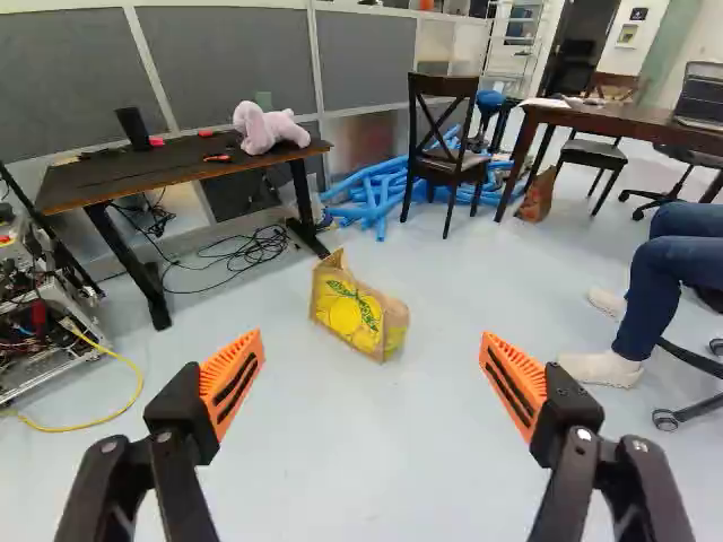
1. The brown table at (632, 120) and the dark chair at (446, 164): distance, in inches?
around 33.1 in
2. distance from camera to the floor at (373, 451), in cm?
around 88.6 cm
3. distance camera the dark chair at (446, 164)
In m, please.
around 1.600 m
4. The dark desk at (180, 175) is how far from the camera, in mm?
around 974 mm
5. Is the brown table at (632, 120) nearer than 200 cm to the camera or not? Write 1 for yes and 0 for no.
1
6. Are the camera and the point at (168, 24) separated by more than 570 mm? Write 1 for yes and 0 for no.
1
